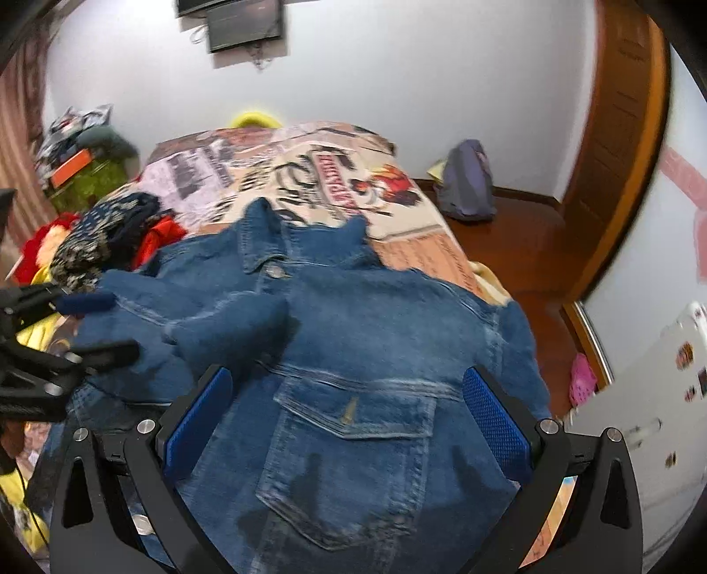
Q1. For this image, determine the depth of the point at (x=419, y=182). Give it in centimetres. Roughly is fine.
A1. That's 152 centimetres.

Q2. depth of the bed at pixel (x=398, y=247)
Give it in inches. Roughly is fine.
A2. Depth: 16 inches.

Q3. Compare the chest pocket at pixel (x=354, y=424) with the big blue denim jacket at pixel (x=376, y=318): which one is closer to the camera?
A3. The chest pocket is closest.

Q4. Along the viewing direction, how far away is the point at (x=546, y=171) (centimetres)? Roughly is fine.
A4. Maybe 137 centimetres.

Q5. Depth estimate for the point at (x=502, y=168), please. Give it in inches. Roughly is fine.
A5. Looks like 56 inches.

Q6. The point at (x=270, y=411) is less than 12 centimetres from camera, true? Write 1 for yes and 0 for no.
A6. 0

